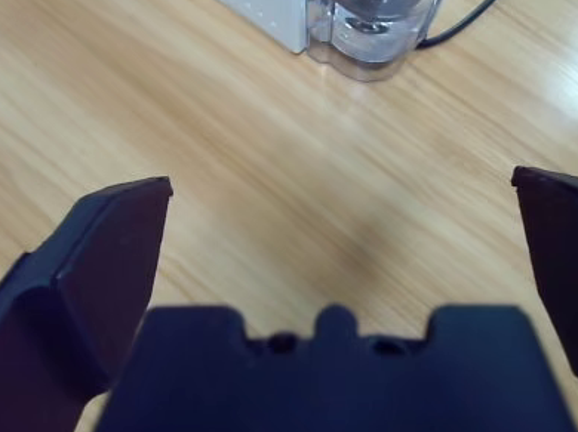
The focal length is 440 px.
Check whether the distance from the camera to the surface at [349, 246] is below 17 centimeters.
No
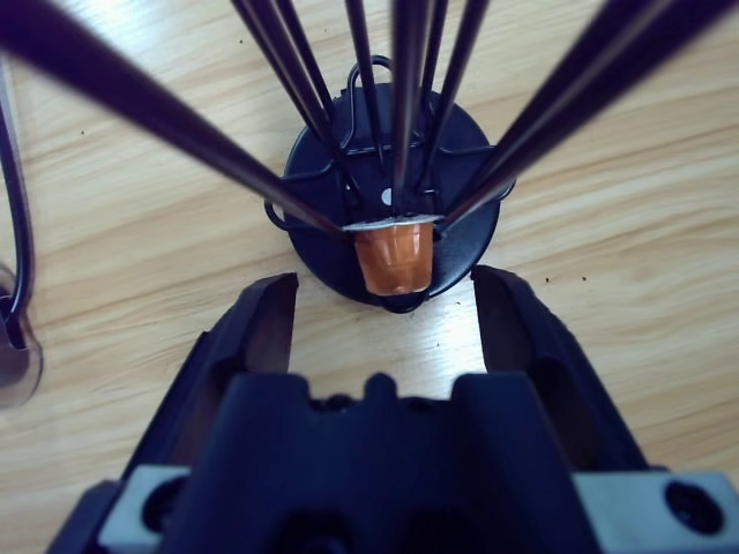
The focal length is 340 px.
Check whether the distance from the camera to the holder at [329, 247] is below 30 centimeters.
Yes
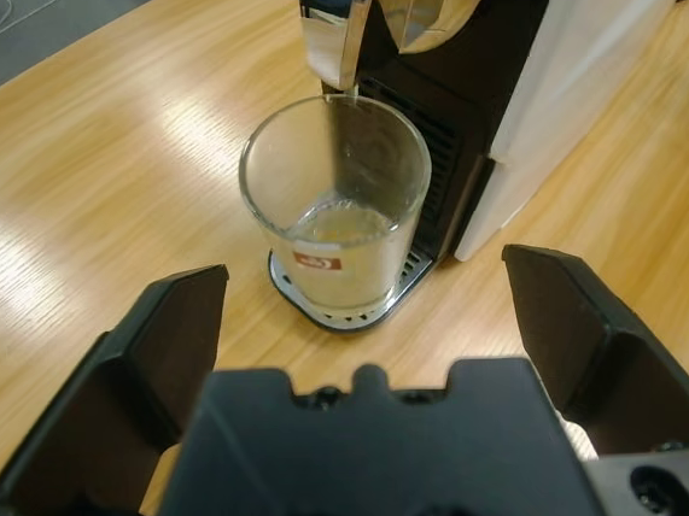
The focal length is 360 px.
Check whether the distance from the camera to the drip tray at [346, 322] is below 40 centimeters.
Yes
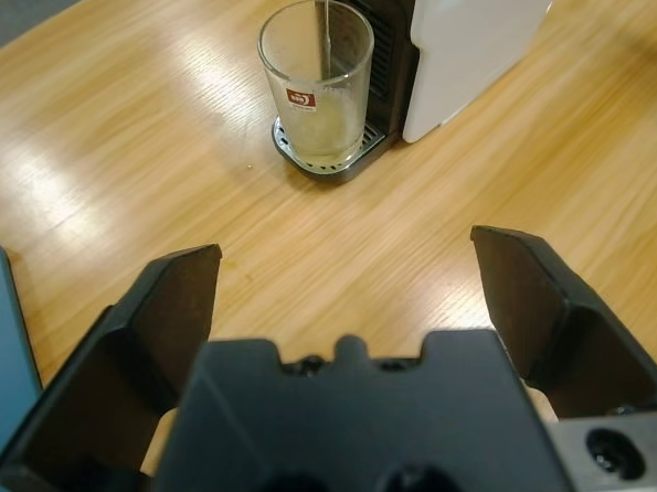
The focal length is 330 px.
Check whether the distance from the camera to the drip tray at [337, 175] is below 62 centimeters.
Yes
